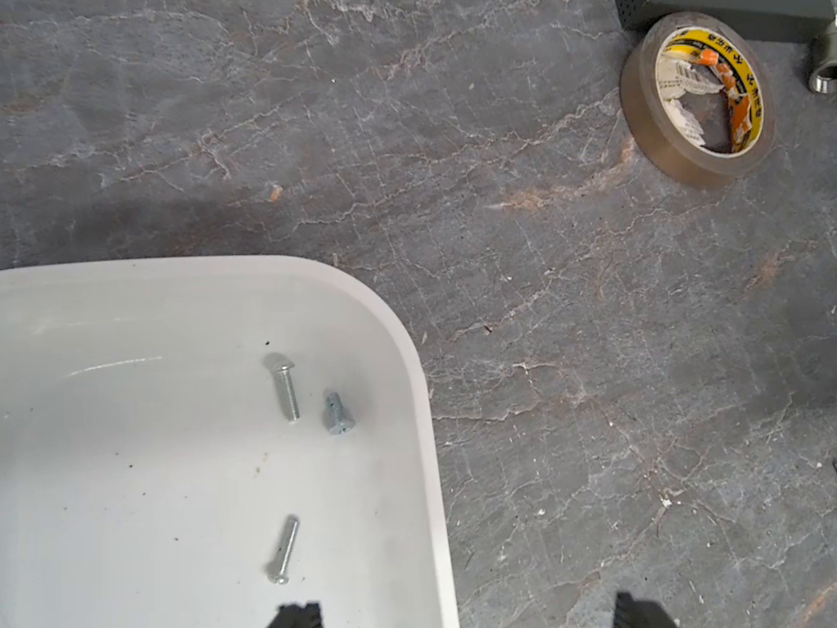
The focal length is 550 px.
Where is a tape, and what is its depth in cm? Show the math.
Position in the image: (690, 57)
Endpoints: (656, 22), (734, 178)
Size in pixels = sqrt((734 - 656)^2 + (178 - 22)^2) = 174 px
True size: about 9.7 cm
Distance = focal length * true size / size in pixels = 550 * 9.7 / 174 = 30.7 cm
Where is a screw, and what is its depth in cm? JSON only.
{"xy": [291, 525], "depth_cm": 22.4}
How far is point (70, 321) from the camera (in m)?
0.181
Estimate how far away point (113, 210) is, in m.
0.229
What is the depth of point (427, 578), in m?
0.185
